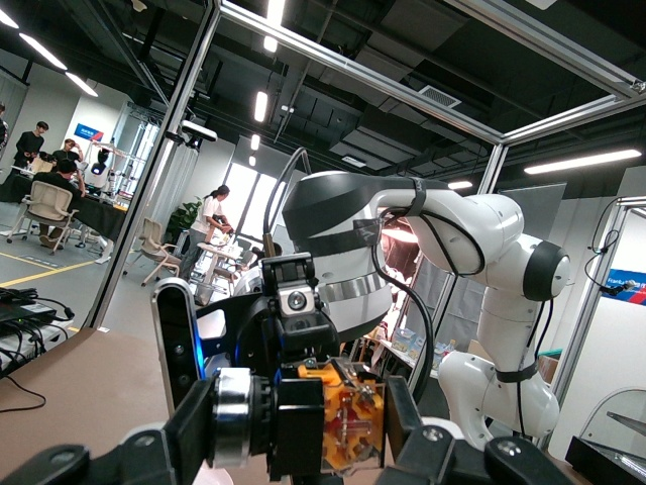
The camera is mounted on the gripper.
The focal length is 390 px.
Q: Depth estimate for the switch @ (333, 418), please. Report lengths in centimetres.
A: I'd say 14.0 centimetres.
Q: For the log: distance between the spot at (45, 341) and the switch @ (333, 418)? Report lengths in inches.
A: I get 47.5 inches.
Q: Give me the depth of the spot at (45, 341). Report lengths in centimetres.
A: I'd say 105.3 centimetres.
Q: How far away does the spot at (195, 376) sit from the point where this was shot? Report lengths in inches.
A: 8.1 inches, roughly.
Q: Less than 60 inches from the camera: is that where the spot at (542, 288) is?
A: yep
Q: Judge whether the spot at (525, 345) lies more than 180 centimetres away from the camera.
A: nope
